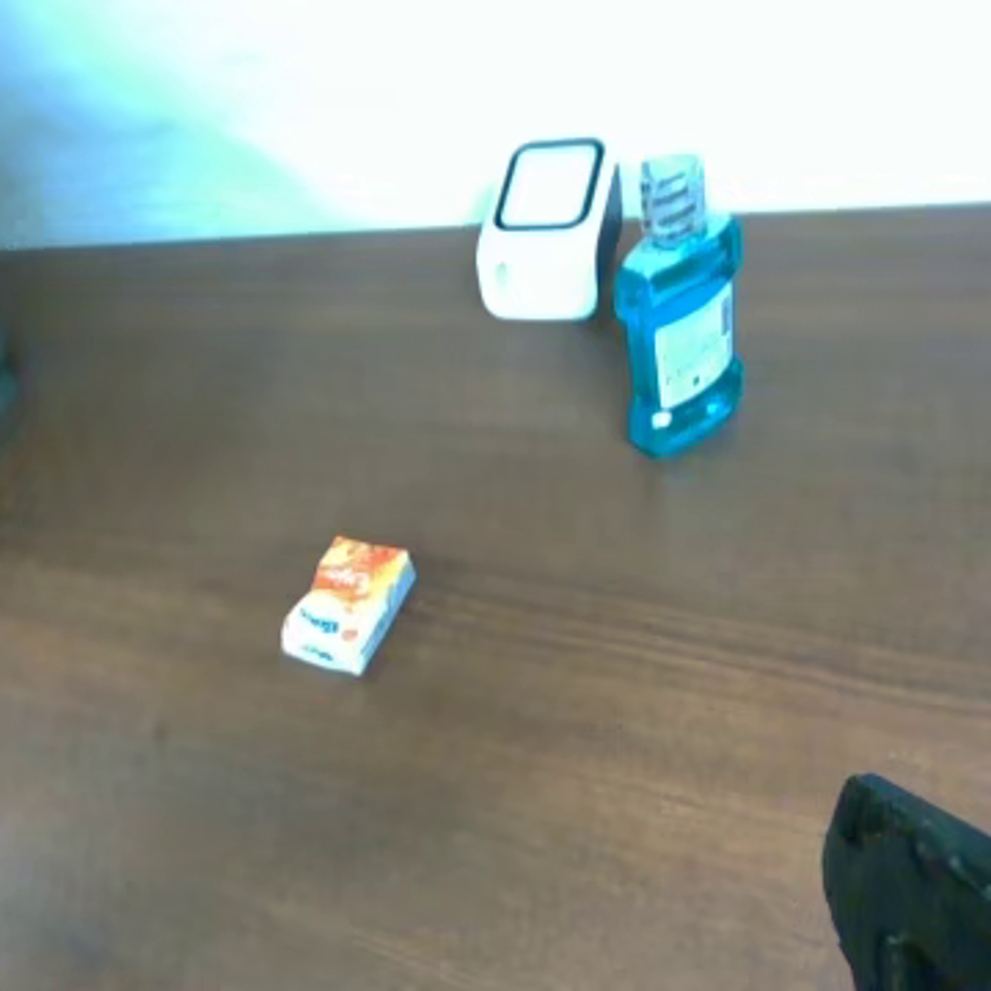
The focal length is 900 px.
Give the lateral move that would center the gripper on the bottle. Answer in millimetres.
148 mm to the right
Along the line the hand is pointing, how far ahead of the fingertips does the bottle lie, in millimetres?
397 mm
